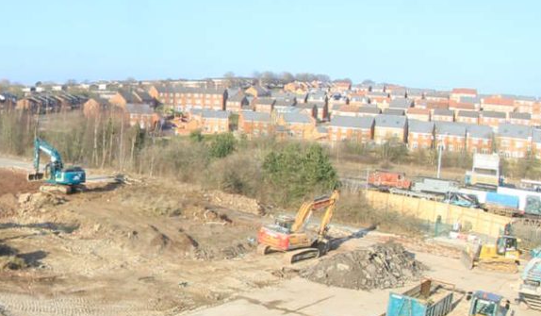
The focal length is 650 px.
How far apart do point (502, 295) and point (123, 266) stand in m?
12.3

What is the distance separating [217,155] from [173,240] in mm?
17484

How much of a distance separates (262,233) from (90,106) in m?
36.8

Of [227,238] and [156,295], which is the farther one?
[227,238]

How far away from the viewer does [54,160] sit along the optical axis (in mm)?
31032

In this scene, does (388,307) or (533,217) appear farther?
(533,217)

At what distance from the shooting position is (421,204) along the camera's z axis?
34.7 m

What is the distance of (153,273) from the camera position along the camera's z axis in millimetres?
20883

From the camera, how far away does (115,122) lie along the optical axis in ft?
156

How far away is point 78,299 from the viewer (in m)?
17.6

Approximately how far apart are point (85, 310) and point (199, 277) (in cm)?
488

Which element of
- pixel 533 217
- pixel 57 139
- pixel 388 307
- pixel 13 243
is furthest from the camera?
pixel 57 139

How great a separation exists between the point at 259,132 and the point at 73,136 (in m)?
20.4

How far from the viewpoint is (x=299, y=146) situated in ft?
128

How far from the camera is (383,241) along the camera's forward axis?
2850cm

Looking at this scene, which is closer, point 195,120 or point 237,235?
point 237,235

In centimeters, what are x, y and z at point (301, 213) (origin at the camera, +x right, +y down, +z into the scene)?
(104, 204, 2446)

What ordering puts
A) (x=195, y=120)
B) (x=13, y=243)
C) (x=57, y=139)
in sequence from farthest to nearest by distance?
1. (x=195, y=120)
2. (x=57, y=139)
3. (x=13, y=243)

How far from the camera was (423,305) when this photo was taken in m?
18.3

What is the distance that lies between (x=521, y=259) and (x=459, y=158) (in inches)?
1406

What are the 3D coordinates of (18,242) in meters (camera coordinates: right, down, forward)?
(-9.16, 3.10, 22.69)

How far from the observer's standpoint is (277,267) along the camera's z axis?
74.8 ft

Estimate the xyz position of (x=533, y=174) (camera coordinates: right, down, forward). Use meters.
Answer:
(20.11, 1.30, 55.46)
